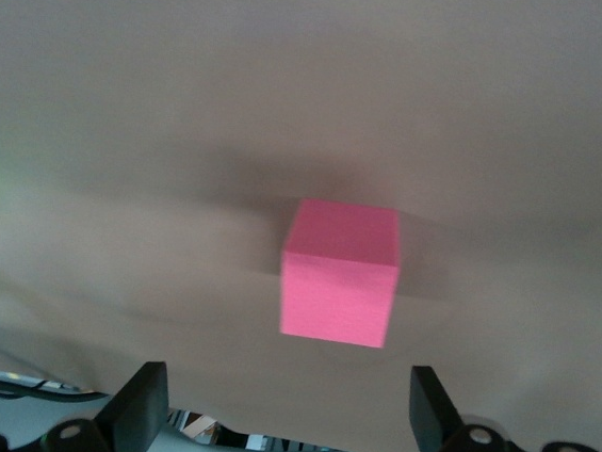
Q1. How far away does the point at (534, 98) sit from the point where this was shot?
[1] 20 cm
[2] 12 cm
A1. 1

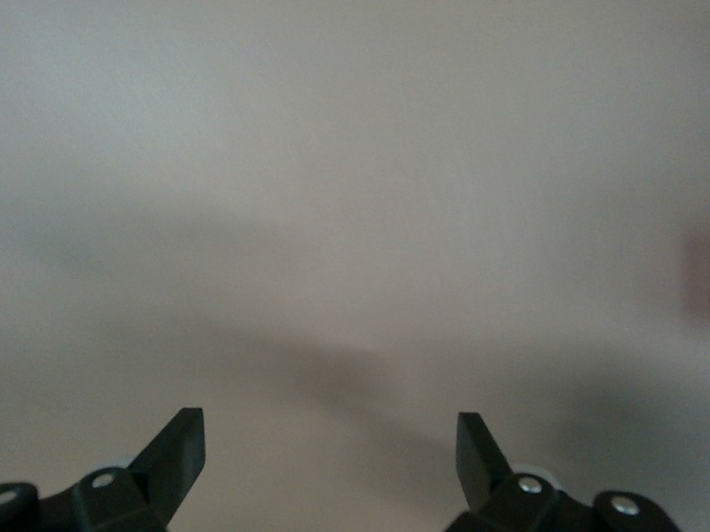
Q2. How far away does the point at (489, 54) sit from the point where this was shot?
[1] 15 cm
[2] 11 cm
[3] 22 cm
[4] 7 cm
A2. 3

